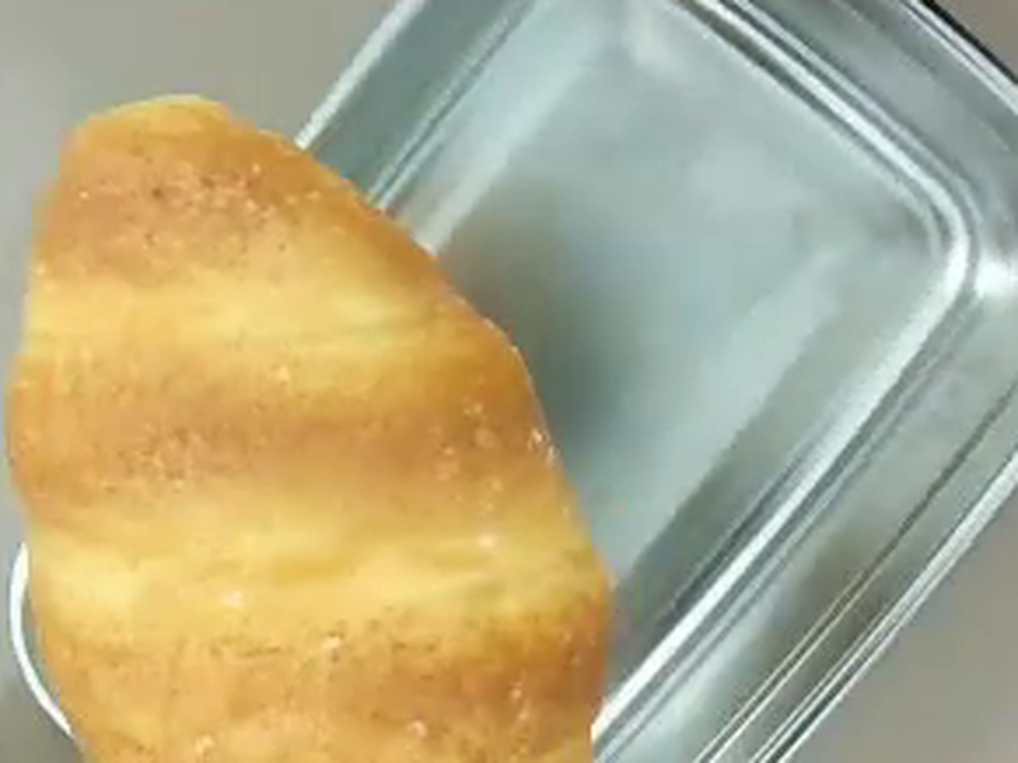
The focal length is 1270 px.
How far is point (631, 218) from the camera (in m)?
0.239
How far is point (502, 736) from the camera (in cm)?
9.6
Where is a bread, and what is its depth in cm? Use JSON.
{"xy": [295, 624], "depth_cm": 9.4}
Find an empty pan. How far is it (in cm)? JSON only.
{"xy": [795, 260], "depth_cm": 23.6}
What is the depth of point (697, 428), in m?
0.244
